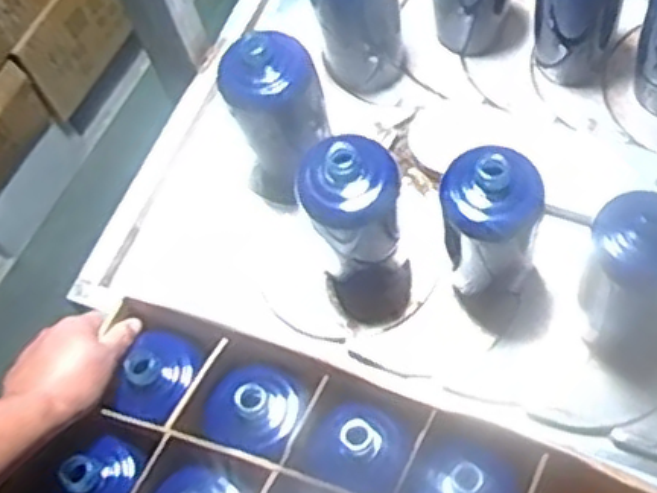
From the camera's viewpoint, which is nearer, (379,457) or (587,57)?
(379,457)

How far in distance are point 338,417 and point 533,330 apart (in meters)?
0.216

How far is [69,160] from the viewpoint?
5.592ft

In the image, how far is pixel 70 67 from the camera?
1568 millimetres

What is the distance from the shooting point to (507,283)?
78.1cm

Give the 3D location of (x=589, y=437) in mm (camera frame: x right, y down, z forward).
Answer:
(215, 158, 730)

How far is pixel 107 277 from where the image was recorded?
0.856 metres

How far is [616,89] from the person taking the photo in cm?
87.6

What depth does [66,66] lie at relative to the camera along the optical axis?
61.34 inches

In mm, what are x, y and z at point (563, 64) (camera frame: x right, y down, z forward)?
(237, -184, 883)

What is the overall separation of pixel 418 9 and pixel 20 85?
758mm

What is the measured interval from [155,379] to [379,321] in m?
0.201

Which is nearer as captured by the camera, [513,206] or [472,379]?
[513,206]

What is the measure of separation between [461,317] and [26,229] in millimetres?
1098

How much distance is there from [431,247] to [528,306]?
0.342 feet

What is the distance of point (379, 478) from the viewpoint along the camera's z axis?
66.0cm

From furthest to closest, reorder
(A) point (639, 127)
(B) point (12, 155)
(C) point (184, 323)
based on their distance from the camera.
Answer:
(B) point (12, 155) > (A) point (639, 127) > (C) point (184, 323)

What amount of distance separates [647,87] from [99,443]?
59.2 centimetres

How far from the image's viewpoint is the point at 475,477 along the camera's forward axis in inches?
25.20

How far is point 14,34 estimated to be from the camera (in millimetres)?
1424

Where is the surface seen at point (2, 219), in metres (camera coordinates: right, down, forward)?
(-0.564, -0.048, 1.638)

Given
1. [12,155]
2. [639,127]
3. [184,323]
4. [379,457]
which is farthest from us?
[12,155]
